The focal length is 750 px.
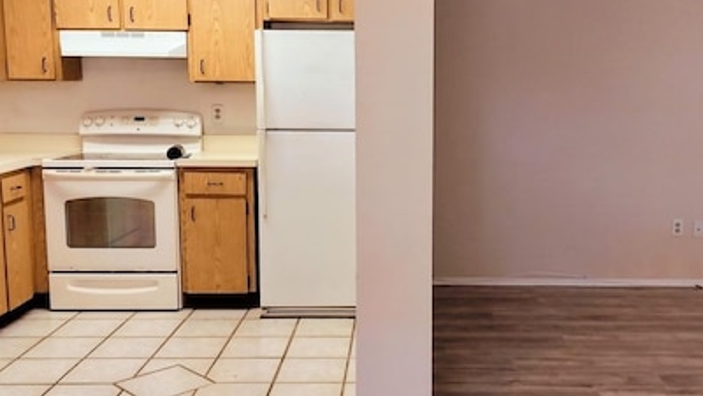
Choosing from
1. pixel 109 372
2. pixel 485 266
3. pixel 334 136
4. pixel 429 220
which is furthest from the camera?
pixel 485 266

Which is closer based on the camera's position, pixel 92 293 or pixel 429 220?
pixel 429 220

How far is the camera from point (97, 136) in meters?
4.87

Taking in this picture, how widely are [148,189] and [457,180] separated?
189 cm

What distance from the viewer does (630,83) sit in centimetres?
461

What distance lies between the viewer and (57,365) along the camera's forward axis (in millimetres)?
3596

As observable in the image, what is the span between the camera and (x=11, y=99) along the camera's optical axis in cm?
491

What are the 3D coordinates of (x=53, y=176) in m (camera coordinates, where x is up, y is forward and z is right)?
(0.12, 4.37, -1.68)

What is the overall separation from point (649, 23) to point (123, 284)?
140 inches

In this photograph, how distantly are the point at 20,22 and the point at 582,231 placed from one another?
367 centimetres

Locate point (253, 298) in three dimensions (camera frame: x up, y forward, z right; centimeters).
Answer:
(-60, 452, -58)

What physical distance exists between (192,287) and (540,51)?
8.44 feet

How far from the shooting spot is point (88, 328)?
4.15 metres

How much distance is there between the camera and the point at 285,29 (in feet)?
15.0

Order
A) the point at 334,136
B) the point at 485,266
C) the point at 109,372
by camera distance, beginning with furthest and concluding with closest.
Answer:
the point at 485,266, the point at 334,136, the point at 109,372

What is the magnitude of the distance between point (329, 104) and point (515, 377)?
5.79 feet

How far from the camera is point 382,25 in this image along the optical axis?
234 cm

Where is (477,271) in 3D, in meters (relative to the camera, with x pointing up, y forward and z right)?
(-0.49, 4.85, 0.83)

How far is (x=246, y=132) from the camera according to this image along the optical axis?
16.0 feet

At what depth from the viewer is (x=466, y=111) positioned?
4.72 m

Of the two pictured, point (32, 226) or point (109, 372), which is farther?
point (32, 226)

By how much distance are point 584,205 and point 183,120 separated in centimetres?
263
